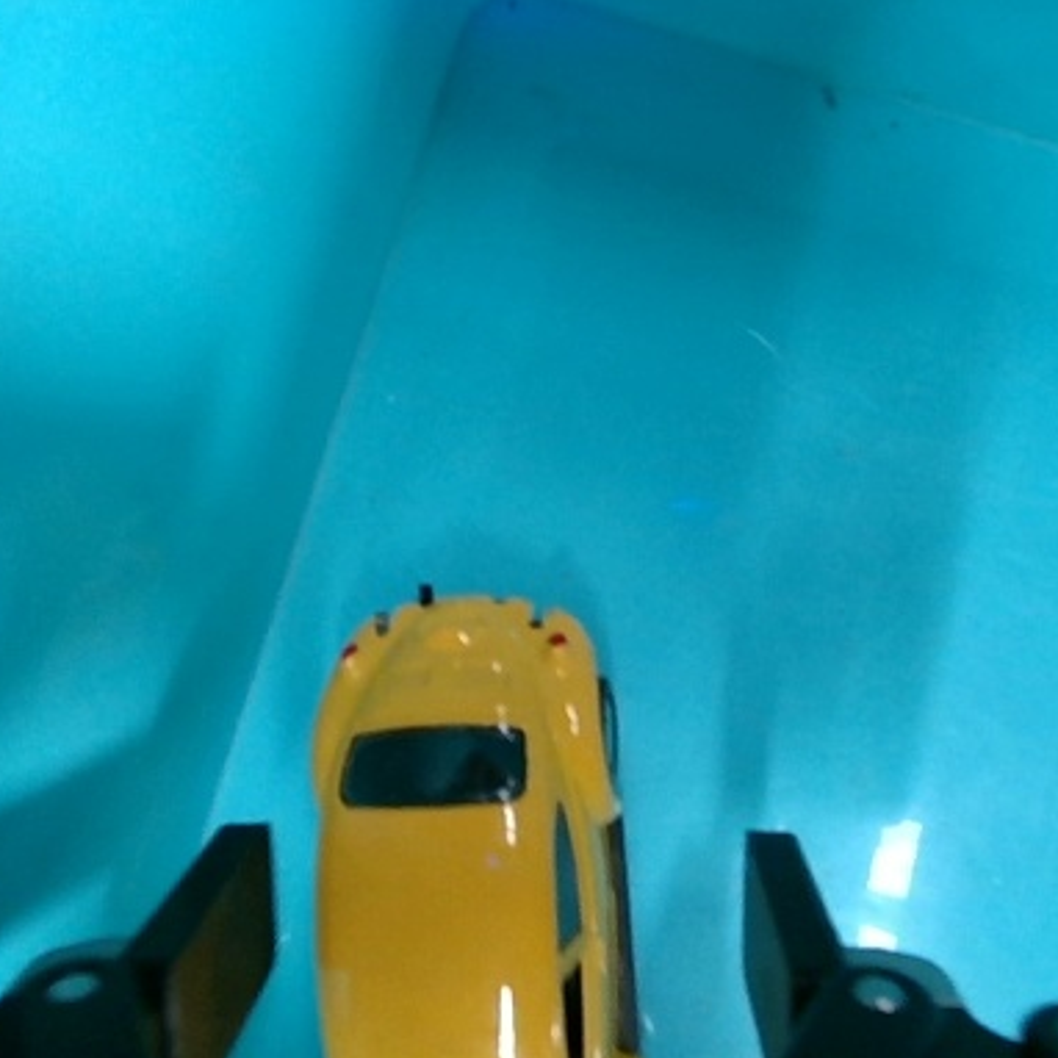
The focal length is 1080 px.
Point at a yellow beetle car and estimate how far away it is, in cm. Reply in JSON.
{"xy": [477, 954], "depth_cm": 14.4}
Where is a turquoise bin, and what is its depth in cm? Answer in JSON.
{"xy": [871, 261], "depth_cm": 17.1}
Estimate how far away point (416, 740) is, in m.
0.151
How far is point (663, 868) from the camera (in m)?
0.179
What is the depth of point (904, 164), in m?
0.170
